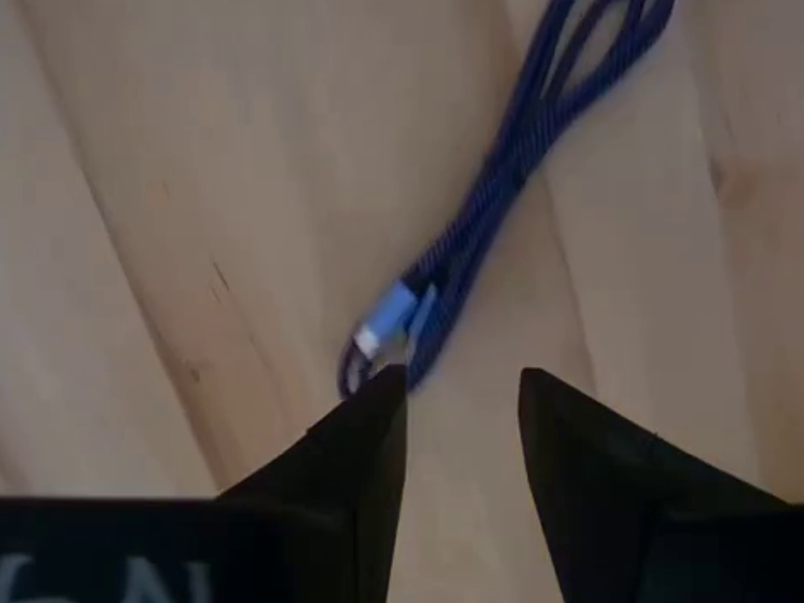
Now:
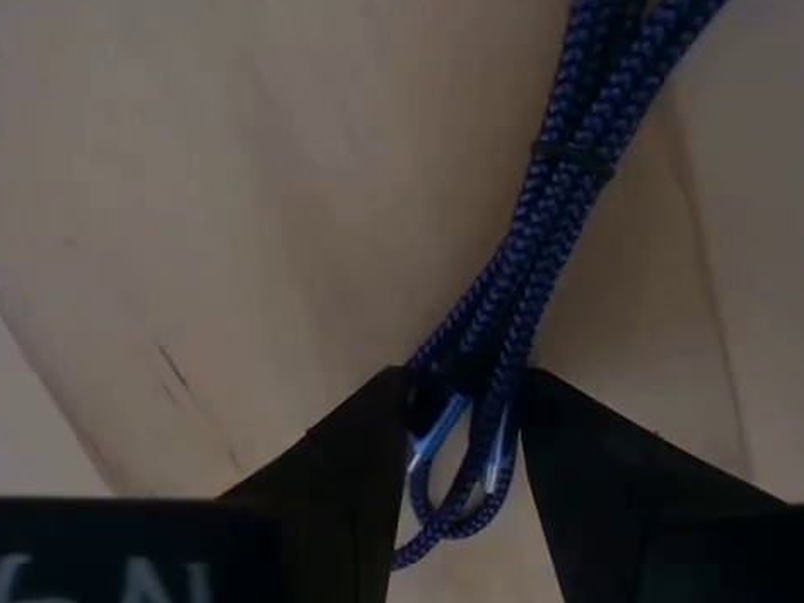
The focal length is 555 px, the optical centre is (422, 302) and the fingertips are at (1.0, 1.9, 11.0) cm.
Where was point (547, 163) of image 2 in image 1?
[490, 171]
